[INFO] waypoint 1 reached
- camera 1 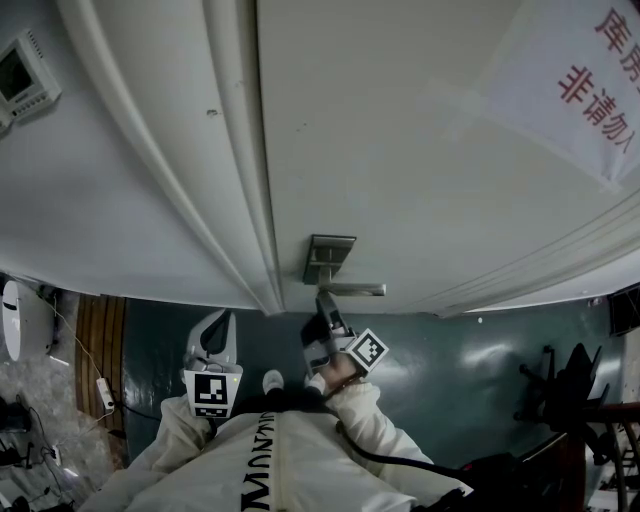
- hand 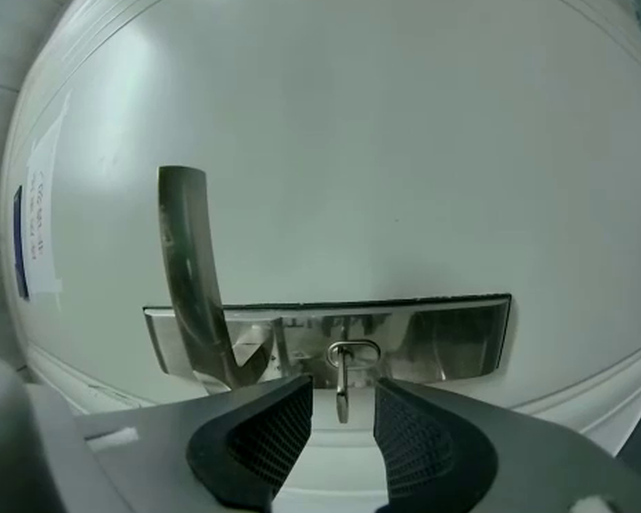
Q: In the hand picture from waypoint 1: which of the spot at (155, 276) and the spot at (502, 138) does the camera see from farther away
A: the spot at (155, 276)
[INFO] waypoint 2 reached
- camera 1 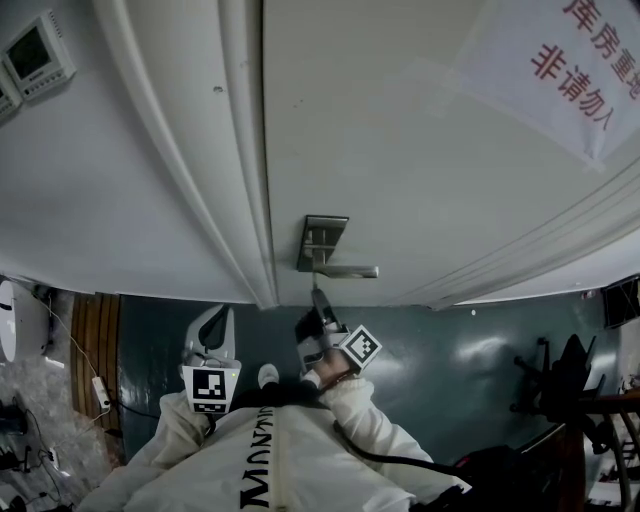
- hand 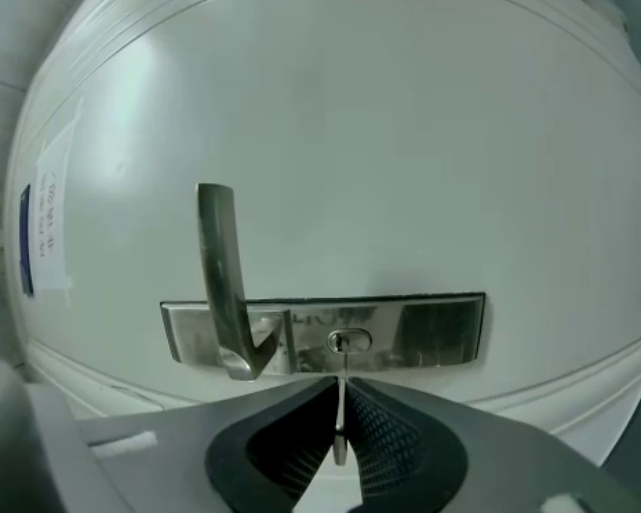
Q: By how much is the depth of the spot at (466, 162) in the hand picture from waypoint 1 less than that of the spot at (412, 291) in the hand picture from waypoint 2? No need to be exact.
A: 4 cm
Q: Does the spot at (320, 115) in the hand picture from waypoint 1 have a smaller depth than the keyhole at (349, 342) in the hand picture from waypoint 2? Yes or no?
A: yes
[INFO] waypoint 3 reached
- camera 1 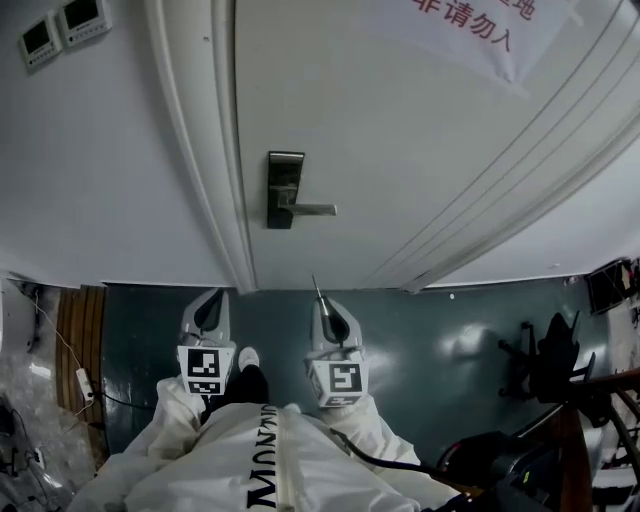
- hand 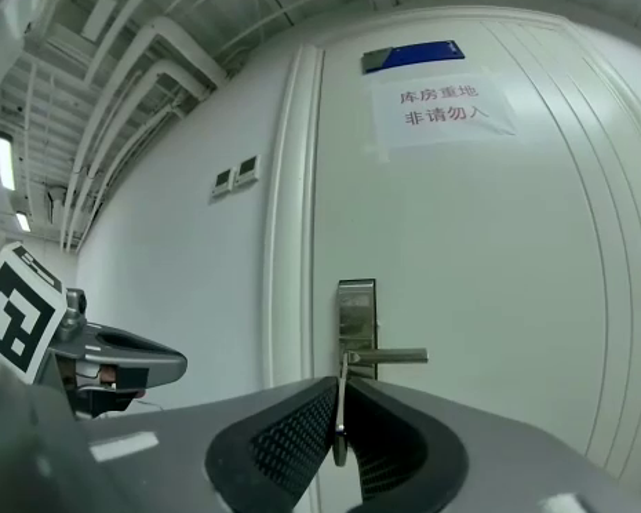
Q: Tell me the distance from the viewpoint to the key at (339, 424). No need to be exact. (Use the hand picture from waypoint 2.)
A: 9 cm
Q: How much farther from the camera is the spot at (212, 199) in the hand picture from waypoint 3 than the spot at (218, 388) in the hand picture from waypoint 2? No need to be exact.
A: 46 cm
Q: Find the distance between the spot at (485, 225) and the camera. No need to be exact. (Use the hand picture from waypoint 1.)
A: 12 cm
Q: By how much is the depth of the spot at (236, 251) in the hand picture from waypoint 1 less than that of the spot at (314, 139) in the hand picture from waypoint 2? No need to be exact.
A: 2 cm
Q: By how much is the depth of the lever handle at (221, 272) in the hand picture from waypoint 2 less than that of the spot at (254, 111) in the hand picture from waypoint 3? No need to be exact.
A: 54 cm
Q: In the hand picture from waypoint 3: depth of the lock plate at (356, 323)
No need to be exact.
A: 34 cm
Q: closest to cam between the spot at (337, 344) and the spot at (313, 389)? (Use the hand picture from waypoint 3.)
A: the spot at (313, 389)
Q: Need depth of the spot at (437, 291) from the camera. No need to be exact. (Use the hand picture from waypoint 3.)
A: 29 cm
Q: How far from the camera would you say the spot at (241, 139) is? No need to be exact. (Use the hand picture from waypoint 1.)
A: 13 cm
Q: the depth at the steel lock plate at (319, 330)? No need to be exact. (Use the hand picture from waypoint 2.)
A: 16 cm
